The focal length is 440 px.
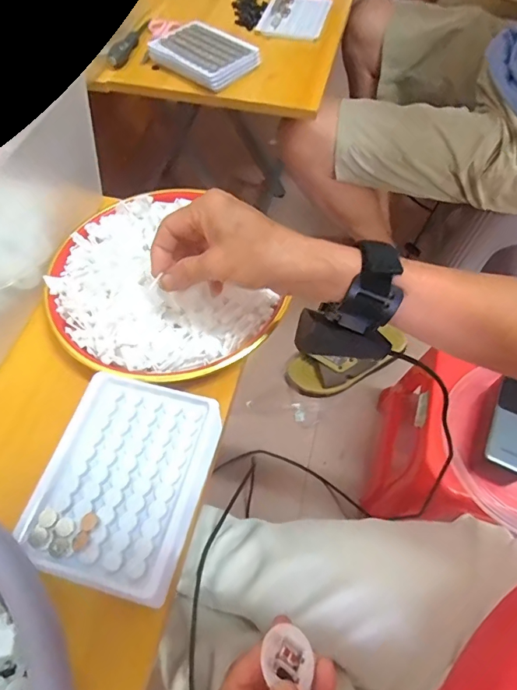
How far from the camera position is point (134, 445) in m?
0.31

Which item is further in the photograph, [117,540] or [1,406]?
[1,406]

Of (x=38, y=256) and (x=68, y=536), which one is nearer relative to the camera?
(x=68, y=536)

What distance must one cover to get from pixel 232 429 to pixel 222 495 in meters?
0.14

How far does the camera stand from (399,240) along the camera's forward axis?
1123mm

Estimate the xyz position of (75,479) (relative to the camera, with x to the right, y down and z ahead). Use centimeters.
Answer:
(-12.2, 9.0, 29.6)

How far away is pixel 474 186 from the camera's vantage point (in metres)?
0.70

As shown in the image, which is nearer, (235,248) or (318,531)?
(235,248)

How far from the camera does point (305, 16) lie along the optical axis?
0.68 meters

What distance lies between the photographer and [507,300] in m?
0.29

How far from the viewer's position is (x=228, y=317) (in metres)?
0.38

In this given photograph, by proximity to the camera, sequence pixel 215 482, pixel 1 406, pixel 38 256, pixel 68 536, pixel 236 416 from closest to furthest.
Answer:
pixel 68 536 → pixel 1 406 → pixel 38 256 → pixel 215 482 → pixel 236 416

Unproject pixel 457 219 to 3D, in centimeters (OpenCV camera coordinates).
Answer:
(47.2, -29.8, 104.8)

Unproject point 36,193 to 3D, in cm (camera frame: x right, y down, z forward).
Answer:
(-22.5, -15.4, 44.9)

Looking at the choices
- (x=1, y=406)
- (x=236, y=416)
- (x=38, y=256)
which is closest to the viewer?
(x=1, y=406)

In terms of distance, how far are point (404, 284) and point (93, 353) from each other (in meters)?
0.25

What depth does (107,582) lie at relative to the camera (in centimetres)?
26.0

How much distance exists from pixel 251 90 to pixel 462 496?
23.53 inches

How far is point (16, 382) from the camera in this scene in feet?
1.24

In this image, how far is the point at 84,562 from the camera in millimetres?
266

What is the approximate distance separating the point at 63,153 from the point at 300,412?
2.037 feet

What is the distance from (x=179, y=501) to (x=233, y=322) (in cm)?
15.1

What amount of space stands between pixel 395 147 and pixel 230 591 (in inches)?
25.02
